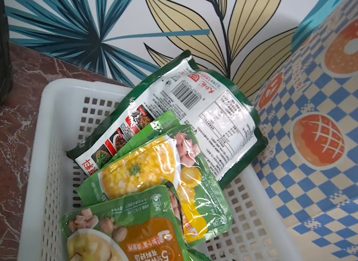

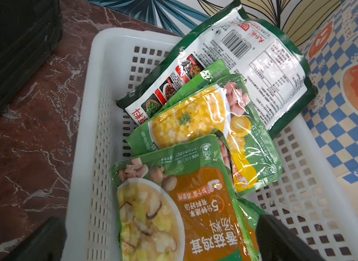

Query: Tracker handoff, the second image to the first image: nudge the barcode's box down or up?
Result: down
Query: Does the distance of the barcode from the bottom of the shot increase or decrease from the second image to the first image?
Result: decrease
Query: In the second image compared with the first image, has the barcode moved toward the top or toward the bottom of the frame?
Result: toward the top
